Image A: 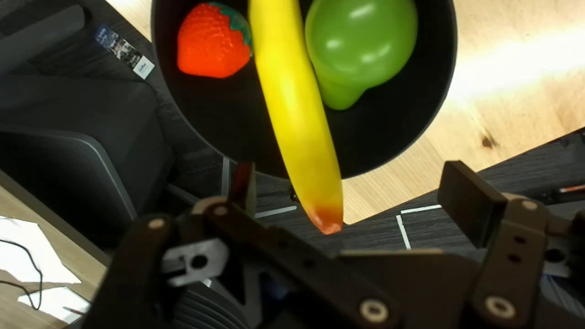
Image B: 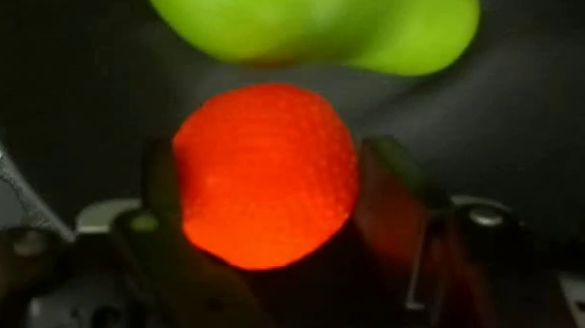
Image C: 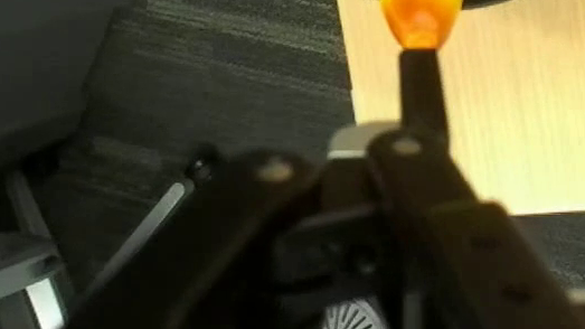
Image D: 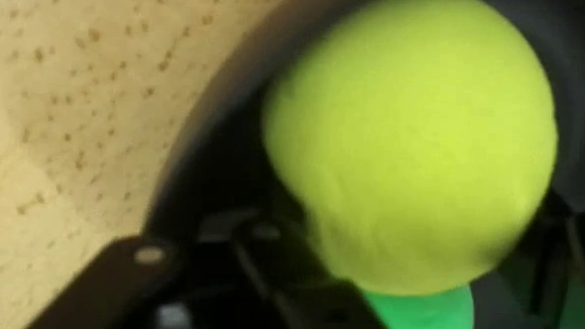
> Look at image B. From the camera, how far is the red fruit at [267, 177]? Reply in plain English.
The camera sees the red fruit at [267, 177] at a depth of 6.3 inches.
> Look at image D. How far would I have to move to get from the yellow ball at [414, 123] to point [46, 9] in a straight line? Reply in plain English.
Taking depth into account, the yellow ball at [414, 123] and point [46, 9] are 3.4 inches apart.
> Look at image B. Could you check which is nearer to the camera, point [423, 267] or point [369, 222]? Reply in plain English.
Out of point [423, 267] and point [369, 222], closest to the camera is point [423, 267].
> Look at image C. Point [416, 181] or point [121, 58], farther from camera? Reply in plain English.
Comparing point [416, 181] with point [121, 58], the object at greater depth is point [121, 58].
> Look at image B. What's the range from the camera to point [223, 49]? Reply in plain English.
The camera sees point [223, 49] at a depth of 6.6 inches.
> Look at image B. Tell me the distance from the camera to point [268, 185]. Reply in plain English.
Relative to the camera, point [268, 185] sits at a depth of 6.3 inches.
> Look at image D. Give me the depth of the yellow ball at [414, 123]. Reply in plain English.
The estimated depth of the yellow ball at [414, 123] from the camera is 5.4 inches.
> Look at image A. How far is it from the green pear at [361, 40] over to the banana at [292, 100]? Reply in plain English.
The 3D distance between the green pear at [361, 40] and the banana at [292, 100] comes to 2.3 inches.
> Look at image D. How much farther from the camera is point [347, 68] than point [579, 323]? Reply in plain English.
The depth offset of point [347, 68] relative to point [579, 323] is 1.1 inches.
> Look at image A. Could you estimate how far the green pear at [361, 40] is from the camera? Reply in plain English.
The z-distance from the camera to the green pear at [361, 40] is 7.0 inches.
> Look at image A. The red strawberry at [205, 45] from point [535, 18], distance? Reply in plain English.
Between the red strawberry at [205, 45] and point [535, 18], the distance is 8.2 inches.
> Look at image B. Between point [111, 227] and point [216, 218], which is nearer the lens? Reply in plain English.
Between point [111, 227] and point [216, 218], the nearer to the camera turns out to be point [111, 227].
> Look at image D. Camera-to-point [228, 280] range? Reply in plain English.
The distance between the lens and point [228, 280] is 4.8 inches.
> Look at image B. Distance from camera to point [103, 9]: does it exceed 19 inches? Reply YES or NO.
NO
